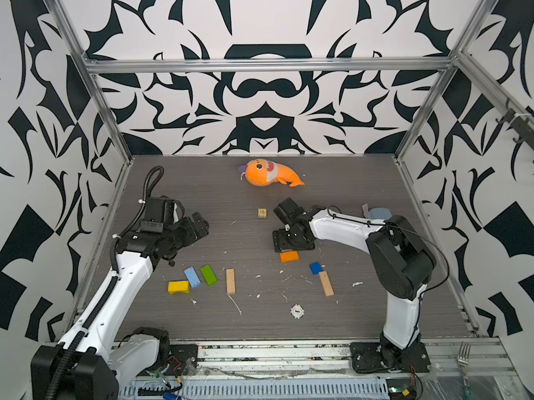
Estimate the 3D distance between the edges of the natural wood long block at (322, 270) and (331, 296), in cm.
7.8
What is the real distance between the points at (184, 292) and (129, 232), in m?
0.364
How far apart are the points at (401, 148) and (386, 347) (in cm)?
83.9
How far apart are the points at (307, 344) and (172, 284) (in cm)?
42.4
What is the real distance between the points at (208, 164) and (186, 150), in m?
0.109
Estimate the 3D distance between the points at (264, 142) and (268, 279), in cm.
58.9
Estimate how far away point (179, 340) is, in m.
0.789
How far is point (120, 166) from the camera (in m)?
1.269
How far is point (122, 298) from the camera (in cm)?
47.3
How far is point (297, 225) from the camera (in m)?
0.719
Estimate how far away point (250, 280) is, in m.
0.897
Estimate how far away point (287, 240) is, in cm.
86.0
